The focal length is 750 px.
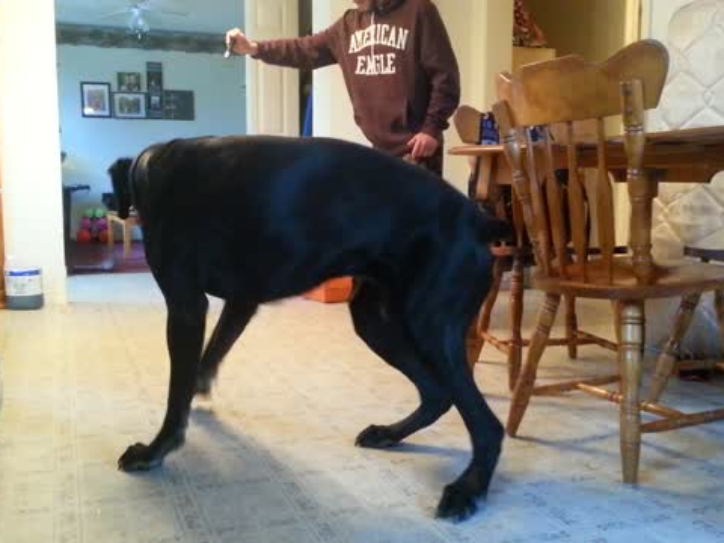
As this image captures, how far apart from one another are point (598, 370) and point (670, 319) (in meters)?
0.40

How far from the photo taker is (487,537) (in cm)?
127

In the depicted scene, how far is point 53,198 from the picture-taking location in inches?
140

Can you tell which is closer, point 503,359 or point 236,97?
point 503,359

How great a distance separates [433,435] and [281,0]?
3.33 m

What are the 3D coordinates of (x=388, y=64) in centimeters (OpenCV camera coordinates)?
(9, -71, 256)

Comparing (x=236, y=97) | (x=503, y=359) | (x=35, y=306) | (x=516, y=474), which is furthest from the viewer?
(x=236, y=97)

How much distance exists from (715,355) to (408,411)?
46.2 inches

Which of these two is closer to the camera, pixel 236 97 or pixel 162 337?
pixel 162 337

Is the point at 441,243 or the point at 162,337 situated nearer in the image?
the point at 441,243

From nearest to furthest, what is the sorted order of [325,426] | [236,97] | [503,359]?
[325,426] < [503,359] < [236,97]

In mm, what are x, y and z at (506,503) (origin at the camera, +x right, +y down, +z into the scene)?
(269, 434, 1406)

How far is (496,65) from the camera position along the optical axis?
4170 mm

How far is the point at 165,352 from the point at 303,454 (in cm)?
112

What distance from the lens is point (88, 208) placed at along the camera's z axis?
8.40m

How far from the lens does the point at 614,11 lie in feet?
15.2

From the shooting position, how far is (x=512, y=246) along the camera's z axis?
7.58 ft

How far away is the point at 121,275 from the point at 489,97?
8.45ft

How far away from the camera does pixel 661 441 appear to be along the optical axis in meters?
1.76

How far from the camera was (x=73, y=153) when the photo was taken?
862 cm

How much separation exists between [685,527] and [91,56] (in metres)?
8.52

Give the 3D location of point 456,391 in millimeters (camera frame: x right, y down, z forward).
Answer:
(172, 220, 1373)

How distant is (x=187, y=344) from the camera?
143cm
